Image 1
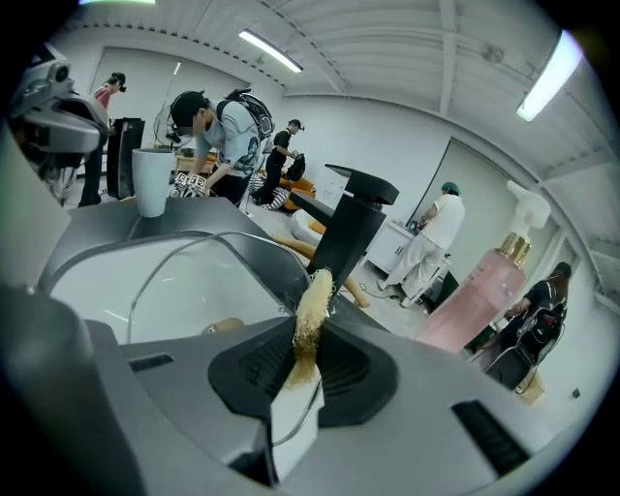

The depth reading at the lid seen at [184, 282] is 174 millimeters.
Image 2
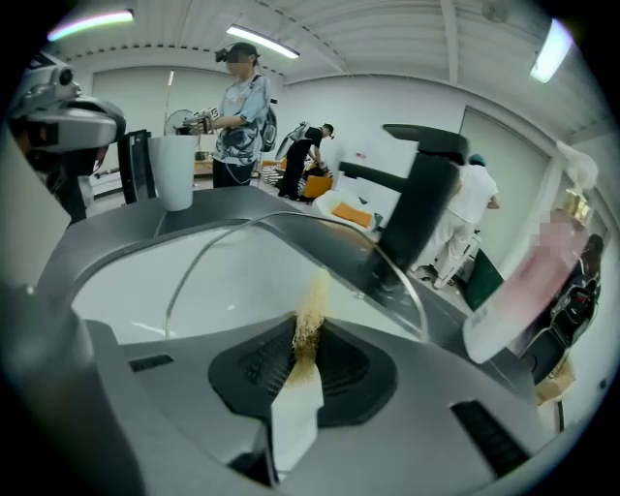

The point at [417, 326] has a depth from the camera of 124 millimeters.
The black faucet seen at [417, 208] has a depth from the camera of 123 millimeters.
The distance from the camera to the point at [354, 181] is 2343 millimeters.
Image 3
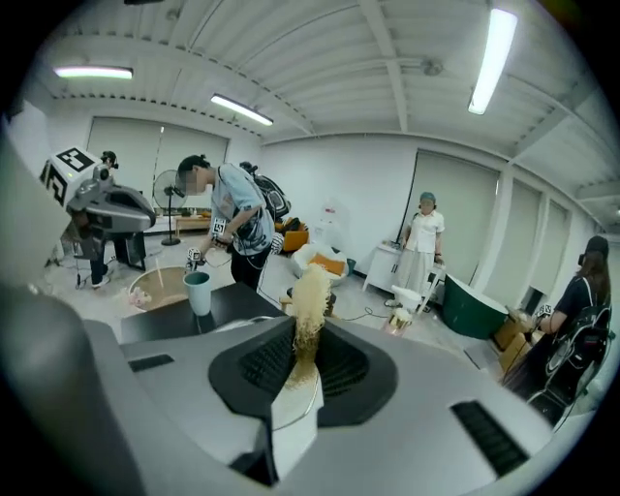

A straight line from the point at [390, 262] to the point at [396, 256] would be 125 millimeters long.
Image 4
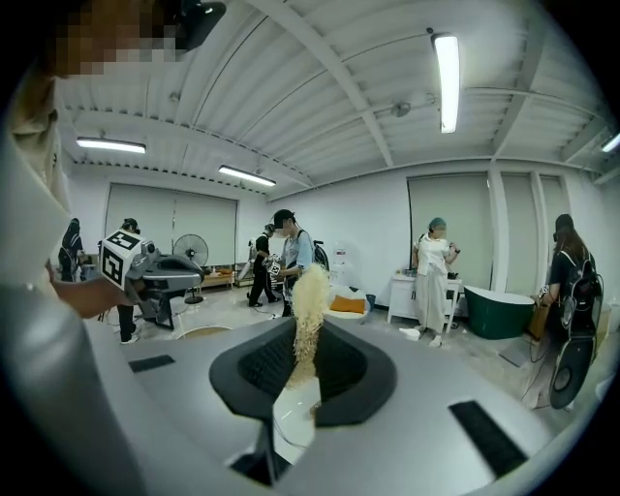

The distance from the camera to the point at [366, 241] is 2913 millimeters.
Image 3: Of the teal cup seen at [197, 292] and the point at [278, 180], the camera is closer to the teal cup seen at [197, 292].
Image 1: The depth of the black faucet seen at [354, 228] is 147 millimeters.
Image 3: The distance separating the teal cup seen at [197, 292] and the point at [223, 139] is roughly 4733 millimeters.
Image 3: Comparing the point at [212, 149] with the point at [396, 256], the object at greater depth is the point at [212, 149].
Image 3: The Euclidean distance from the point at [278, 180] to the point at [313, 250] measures 2385 millimeters.
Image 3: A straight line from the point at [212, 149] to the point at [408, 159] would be 4649 millimeters long.
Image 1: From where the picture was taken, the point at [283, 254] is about 272 millimeters away.
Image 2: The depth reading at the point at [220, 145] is 865 millimeters.
